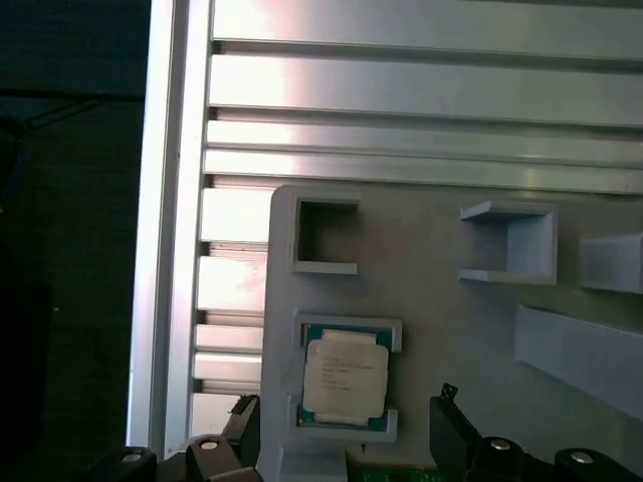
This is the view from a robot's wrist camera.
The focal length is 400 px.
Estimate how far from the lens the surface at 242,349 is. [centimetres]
Looks like 23.1 centimetres.
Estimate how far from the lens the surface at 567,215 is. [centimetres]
Looks like 22.6 centimetres.
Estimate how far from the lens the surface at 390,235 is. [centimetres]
Looks like 22.5 centimetres.
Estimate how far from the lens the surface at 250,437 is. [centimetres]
Looks like 12.4 centimetres.
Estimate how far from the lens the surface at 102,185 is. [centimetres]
Looks like 107.6 centimetres.
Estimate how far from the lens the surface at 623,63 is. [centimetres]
Looks like 23.2 centimetres.
